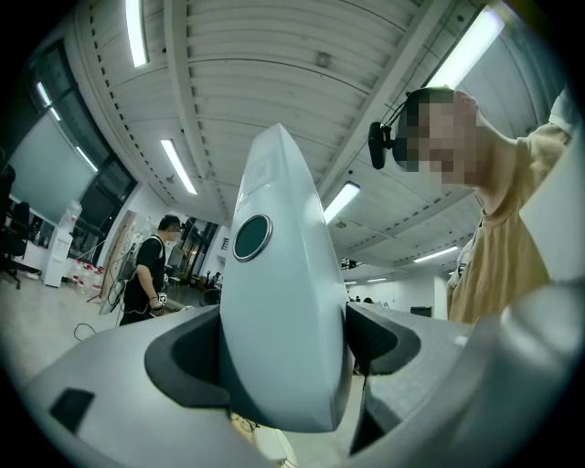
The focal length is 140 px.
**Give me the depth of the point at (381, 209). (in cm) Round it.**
242 centimeters

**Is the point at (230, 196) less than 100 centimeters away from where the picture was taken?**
no

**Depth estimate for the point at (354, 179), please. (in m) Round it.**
1.95 meters

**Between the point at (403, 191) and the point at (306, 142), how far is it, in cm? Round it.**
175 centimeters

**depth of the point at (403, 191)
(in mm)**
1870 millimeters

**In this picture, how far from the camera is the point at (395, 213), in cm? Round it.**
240 centimeters

